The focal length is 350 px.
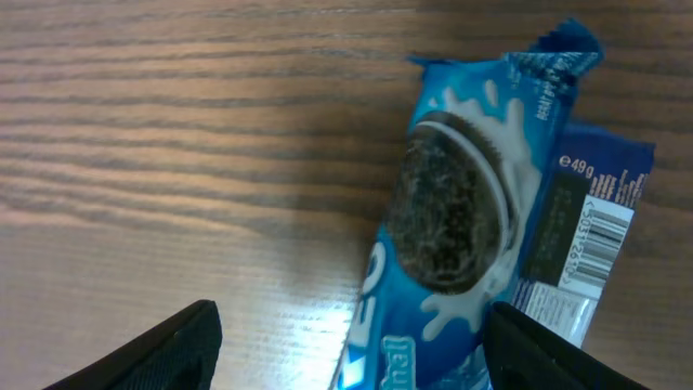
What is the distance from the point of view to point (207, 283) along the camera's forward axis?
0.150 meters

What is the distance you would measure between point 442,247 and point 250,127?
9.5cm

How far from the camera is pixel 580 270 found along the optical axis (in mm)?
108

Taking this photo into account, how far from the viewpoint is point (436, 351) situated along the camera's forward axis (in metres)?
0.092

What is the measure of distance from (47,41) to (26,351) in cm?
14.5

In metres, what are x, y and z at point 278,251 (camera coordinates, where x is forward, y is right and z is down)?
(0.145, -0.029, 0.023)

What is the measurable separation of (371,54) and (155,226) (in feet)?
0.386

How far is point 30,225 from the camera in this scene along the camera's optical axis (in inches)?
6.45

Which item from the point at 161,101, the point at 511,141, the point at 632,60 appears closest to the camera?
the point at 511,141

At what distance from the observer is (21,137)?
0.164 meters

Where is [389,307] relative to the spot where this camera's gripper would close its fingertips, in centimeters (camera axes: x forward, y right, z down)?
(0.0, 1.2, -0.3)

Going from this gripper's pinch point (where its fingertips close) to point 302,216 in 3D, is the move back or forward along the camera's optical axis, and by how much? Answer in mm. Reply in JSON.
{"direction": "forward", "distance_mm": 48}

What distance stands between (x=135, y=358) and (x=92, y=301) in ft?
0.413

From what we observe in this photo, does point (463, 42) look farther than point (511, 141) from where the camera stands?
Yes

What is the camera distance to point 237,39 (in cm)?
14.7

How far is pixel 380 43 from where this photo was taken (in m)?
0.138

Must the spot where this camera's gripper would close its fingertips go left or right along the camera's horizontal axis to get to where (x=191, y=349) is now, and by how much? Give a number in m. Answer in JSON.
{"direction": "left", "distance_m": 0.035}

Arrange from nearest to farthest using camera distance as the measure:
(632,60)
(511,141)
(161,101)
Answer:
(511,141) → (632,60) → (161,101)

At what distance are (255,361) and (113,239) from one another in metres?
0.084

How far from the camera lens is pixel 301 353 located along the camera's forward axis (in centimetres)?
14.4

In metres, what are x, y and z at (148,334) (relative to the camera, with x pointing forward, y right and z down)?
(0.072, -0.041, 0.029)

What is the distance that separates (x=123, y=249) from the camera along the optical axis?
6.15 inches

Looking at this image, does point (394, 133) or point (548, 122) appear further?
point (394, 133)

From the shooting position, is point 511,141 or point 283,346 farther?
point 283,346

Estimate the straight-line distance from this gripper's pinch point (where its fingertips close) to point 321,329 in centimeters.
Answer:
5.2

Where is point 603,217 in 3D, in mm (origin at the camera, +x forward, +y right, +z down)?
(108, 79, 7)

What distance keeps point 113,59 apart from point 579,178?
7.58 inches
